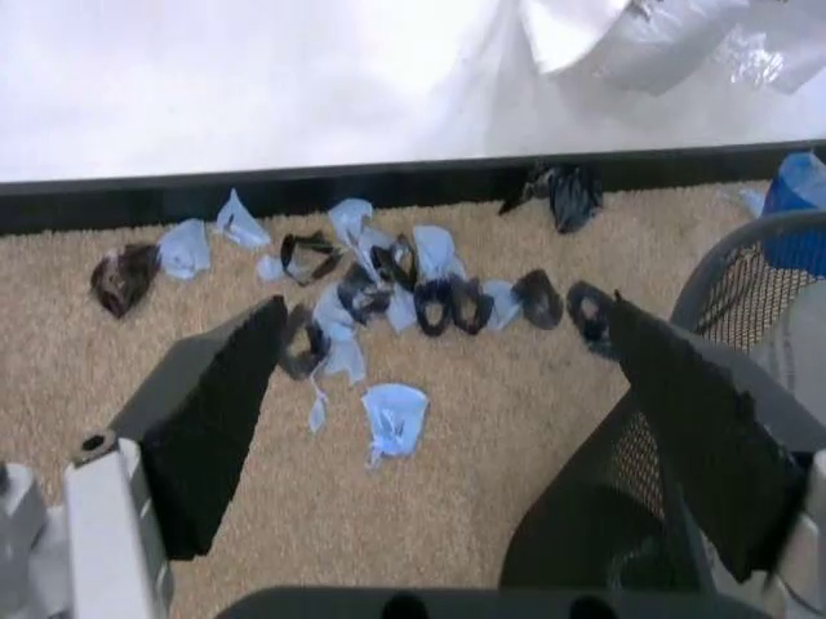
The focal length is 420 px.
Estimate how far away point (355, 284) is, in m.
0.458
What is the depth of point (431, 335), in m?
0.450
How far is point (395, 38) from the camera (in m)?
0.382
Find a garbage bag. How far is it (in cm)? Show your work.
Position in the image: (236, 225)
Opposite edges: (226, 235), (251, 216)
Apparent size = sqrt((251 - 226)^2 + (235 - 216)^2) = 31 px
True size: about 3.5 cm
Distance = focal length * true size / apparent size = 420 * 3.5 / 31 = 47.4 cm
